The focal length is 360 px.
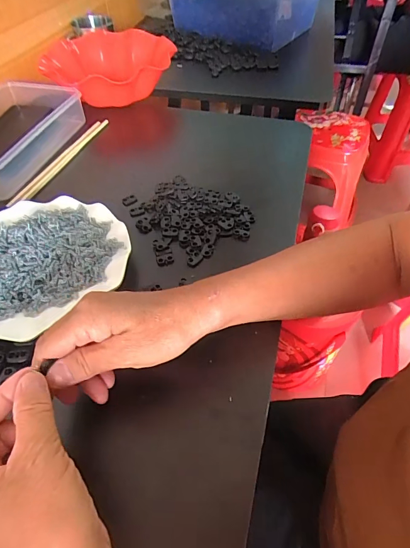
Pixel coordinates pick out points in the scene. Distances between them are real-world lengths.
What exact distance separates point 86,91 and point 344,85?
177.0cm

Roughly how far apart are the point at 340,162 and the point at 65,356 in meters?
1.100

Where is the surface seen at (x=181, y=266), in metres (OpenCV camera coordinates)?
(-0.025, -0.008, 0.389)

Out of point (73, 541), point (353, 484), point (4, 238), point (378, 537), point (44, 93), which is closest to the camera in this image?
point (73, 541)

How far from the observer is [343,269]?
1.040 ft

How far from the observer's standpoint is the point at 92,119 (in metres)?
0.610

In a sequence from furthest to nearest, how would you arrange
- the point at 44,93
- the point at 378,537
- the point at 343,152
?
the point at 343,152 → the point at 44,93 → the point at 378,537

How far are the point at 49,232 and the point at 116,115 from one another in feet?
1.074

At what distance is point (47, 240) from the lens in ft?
1.226

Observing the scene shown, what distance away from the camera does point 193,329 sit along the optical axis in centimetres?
25.8

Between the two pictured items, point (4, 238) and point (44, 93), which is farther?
point (44, 93)

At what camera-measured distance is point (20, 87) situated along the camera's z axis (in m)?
0.607

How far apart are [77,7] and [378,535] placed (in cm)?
121.4

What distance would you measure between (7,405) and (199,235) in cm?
25.3

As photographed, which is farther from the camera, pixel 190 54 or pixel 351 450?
pixel 190 54

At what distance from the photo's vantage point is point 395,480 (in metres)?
0.274

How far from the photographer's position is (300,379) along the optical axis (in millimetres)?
1012

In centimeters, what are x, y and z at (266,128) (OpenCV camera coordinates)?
(10.1, -23.9, 59.7)

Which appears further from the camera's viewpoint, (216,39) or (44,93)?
(216,39)

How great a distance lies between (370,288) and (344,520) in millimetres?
197

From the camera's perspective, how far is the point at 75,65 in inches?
27.92

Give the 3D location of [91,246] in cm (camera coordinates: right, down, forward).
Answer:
(-11.7, -2.8, 37.4)

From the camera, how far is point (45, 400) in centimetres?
21.9
